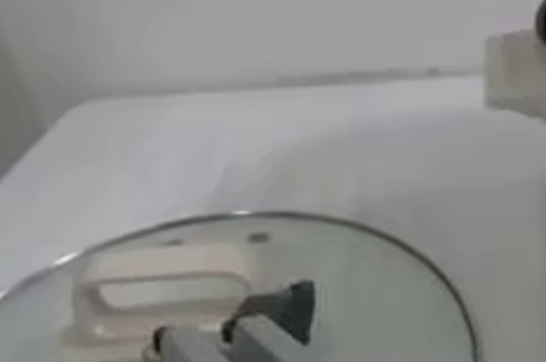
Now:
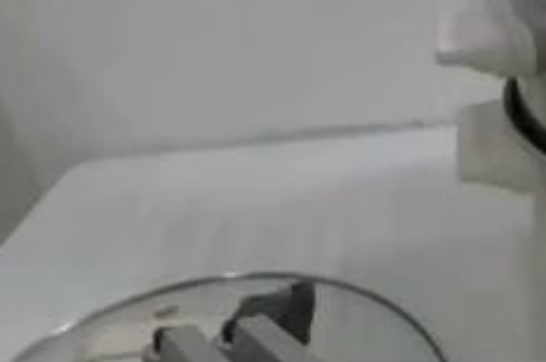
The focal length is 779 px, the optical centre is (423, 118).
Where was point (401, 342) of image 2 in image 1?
[418, 288]
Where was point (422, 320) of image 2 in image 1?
[440, 263]
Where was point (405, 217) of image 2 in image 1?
[421, 161]
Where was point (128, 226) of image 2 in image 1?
[133, 163]
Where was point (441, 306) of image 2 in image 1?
[457, 249]
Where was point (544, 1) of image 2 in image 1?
out of view
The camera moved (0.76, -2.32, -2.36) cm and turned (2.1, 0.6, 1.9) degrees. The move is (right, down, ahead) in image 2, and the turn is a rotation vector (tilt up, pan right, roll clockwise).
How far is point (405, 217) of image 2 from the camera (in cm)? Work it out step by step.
Same point in image 1: (421, 161)
Lens distortion: small
With the camera's turn undone = (421, 161) rotated by (-2.1, -0.6, -1.9) degrees = (415, 190)
Disparity in y = 190 - 217 = -27 px
Pixels from centre = 190 - 118 = 72 px
Depth = (focal length × move down - pixels from centre × move ahead) / disparity = (779 × (-2.32) - 72 × (-2.36)) / (-27) = (-1807.28 - (-169.92)) / (-27) = -1637.36 / (-27) = 60.6 cm
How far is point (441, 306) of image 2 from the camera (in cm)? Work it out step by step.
Same point in image 1: (457, 249)
Lens distortion: small
With the camera's turn undone = (457, 249) rotated by (-2.1, -0.6, -1.9) degrees = (454, 277)
Disparity in y = 277 - 306 = -29 px
Pixels from centre = 277 - 118 = 159 px
Depth = (focal length × move down - pixels from centre × move ahead) / disparity = (779 × (-2.32) - 159 × (-2.36)) / (-29) = (-1807.28 - (-375.24)) / (-29) = -1432.04 / (-29) = 49.4 cm
